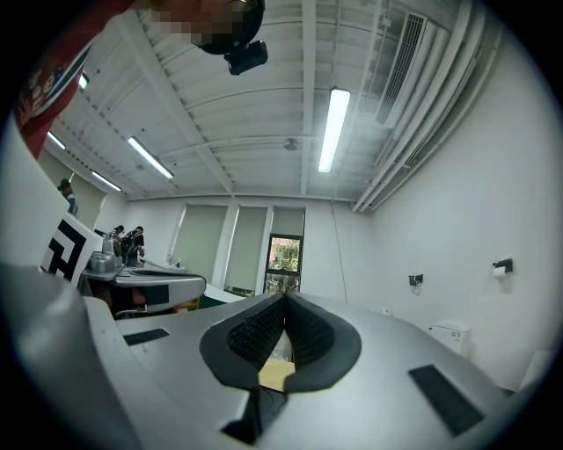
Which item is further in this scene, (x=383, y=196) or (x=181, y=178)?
(x=181, y=178)

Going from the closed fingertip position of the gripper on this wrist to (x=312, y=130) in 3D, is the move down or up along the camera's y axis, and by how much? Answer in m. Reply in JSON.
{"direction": "up", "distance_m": 1.527}

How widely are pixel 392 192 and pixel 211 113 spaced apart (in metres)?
3.545

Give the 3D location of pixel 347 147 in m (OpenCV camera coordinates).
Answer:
(1.067, -1.340, 1.898)

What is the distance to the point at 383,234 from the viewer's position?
8.276 ft

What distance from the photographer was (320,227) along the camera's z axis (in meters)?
3.170

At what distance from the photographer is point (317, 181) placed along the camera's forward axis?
2.873 metres

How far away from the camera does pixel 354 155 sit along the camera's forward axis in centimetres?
202.5

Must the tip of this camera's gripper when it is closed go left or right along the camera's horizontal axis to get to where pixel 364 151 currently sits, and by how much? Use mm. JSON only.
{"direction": "right", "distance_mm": 1393}

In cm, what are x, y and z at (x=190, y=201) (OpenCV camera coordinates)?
(-303.8, -83.6, 377.2)

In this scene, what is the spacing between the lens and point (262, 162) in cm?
253.9

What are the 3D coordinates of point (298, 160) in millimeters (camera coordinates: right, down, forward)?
(285, -1298, 2406)

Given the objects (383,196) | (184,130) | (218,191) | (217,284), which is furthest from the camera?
(218,191)

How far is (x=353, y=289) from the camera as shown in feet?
8.539

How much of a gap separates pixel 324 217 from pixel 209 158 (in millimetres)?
2900

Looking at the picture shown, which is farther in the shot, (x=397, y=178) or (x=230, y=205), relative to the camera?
(x=230, y=205)

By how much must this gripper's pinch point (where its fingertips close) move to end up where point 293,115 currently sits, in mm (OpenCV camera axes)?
(141, -1641, 1451)

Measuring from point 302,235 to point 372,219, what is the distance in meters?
1.890

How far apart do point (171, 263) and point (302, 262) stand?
3789 millimetres

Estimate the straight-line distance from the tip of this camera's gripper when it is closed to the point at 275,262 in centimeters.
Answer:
322.0

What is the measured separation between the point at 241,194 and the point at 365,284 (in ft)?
12.331

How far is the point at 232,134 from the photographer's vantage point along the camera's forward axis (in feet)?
6.323

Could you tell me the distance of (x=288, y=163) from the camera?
2.517m

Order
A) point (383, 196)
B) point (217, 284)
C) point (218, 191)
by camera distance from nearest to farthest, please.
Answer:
point (383, 196) → point (217, 284) → point (218, 191)

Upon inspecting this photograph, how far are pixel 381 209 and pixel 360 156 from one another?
1.357 metres

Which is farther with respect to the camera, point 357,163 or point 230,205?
point 230,205

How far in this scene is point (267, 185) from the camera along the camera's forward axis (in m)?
3.267
